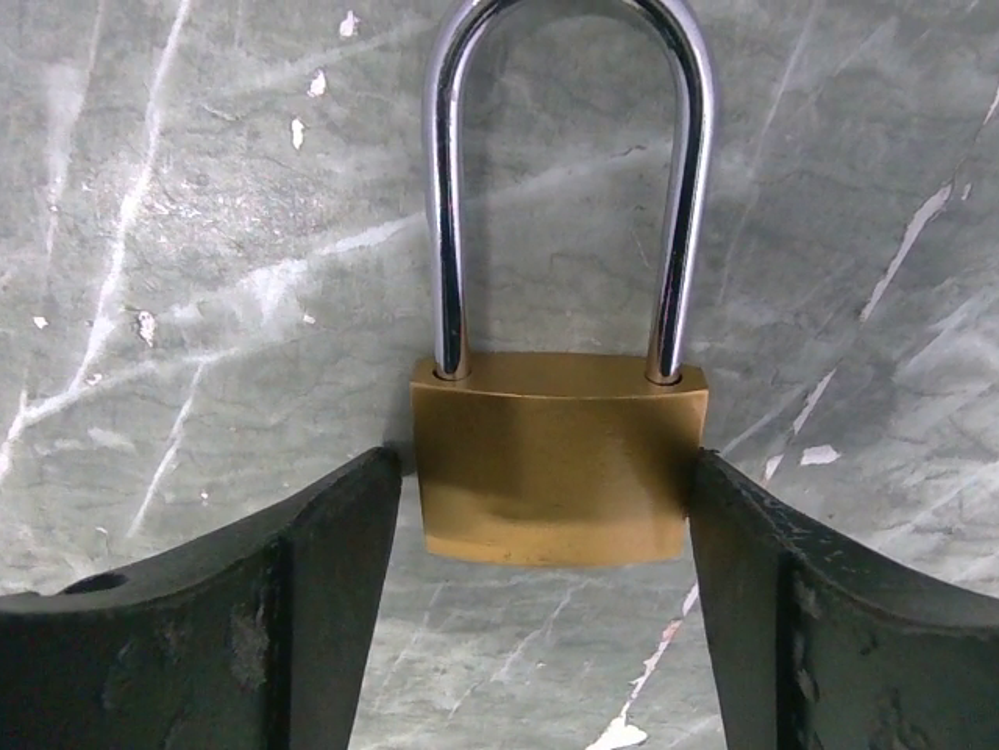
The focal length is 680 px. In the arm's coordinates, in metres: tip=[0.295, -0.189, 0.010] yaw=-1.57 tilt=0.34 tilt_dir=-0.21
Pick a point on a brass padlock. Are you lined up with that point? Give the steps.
Brass padlock: at (554, 433)
Going straight down, the gripper lands at: (542, 458)
Gap right in the image ≈ 0.002 m
Gap up in the image ≈ 0.016 m
Image right, in the arm's axes = (cos(yaw), sin(yaw)) = (cos(-1.57), sin(-1.57)) = (0.001, -1.000)
Image up, in the arm's axes = (-sin(yaw), cos(yaw)) = (1.000, 0.001)
Move = gap right * image right + gap up * image up = 0.002 * (0.001, -1.000) + 0.016 * (1.000, 0.001) = (0.016, -0.002) m
Target = tip + move = (0.295, -0.189) + (0.016, -0.002) = (0.311, -0.191) m
Length of the move = sqrt(0.016^2 + (-0.002)^2) = 0.016 m
Lined up (within 0.02 m)? 0.016 < 0.02, so yes
